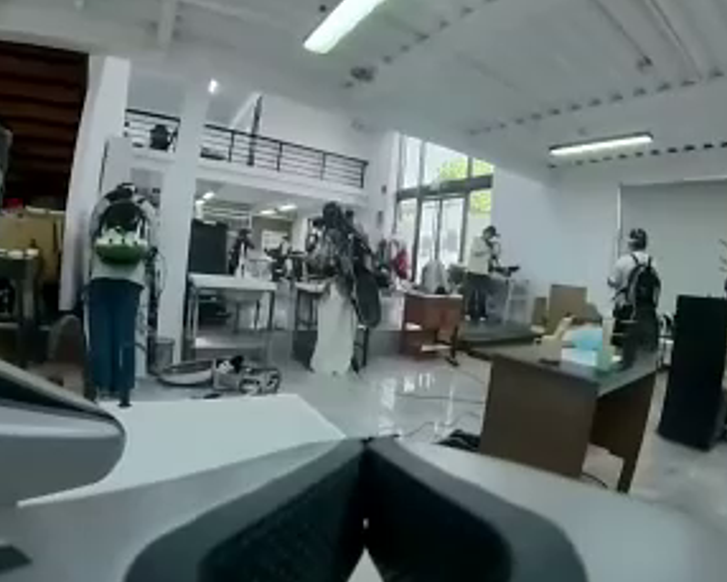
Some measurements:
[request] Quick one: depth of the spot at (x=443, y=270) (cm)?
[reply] 434.0
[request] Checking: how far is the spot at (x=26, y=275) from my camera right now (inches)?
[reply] 95.5
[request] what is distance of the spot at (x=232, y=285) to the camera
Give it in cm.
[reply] 315.4
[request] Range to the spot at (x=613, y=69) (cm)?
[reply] 258.1
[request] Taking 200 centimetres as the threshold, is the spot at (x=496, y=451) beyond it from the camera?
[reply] no
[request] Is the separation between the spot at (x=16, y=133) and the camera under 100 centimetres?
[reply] no
